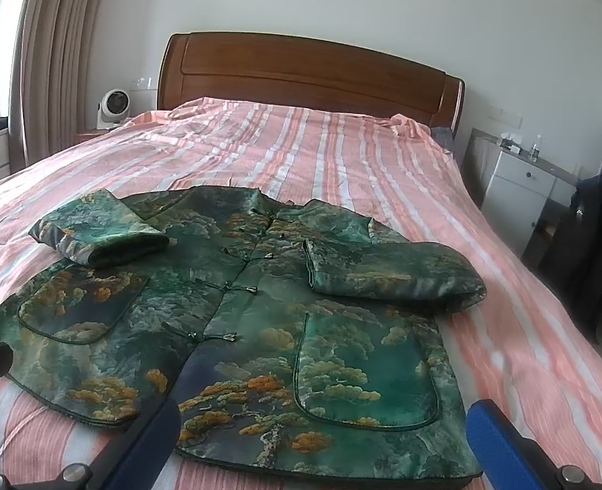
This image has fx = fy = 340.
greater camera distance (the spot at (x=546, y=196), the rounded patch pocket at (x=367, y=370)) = spot at (x=546, y=196)
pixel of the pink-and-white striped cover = (x=362, y=157)
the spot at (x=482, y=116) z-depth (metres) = 1.90
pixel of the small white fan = (x=115, y=110)
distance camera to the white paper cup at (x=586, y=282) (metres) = Not in this picture
